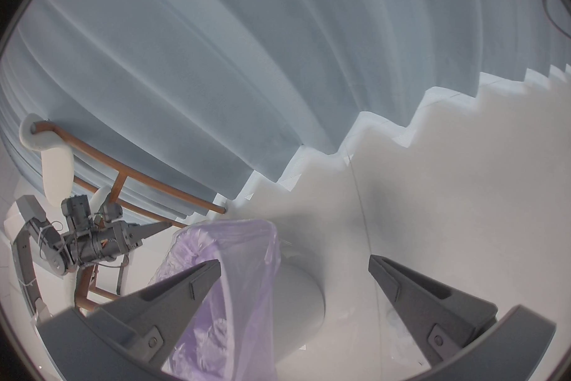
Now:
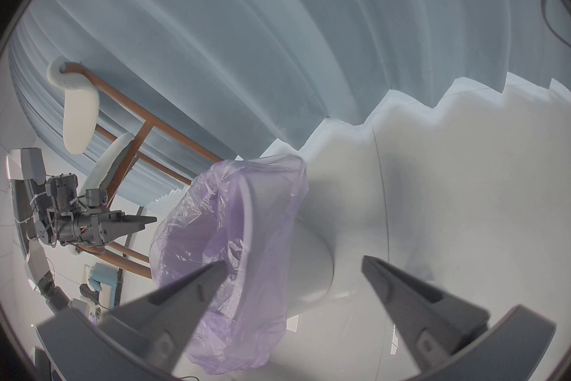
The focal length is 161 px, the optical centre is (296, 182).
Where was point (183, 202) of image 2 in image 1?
[168, 261]
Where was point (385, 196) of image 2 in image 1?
[366, 224]
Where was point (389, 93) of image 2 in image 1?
[360, 115]
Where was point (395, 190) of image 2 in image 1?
[375, 217]
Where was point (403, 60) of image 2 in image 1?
[370, 81]
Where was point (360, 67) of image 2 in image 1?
[326, 96]
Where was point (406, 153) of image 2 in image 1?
[383, 177]
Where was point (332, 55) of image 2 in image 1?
[295, 89]
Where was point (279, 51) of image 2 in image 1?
[243, 89]
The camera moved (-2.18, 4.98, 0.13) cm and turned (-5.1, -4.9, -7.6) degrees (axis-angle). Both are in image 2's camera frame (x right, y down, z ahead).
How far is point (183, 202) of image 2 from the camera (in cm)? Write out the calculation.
In image 1: (168, 261)
Lens distortion: too large to triangulate
Depth ≈ 22.4 cm
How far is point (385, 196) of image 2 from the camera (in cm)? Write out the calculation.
In image 1: (366, 224)
Lens distortion: too large to triangulate
Depth ≈ 29.6 cm
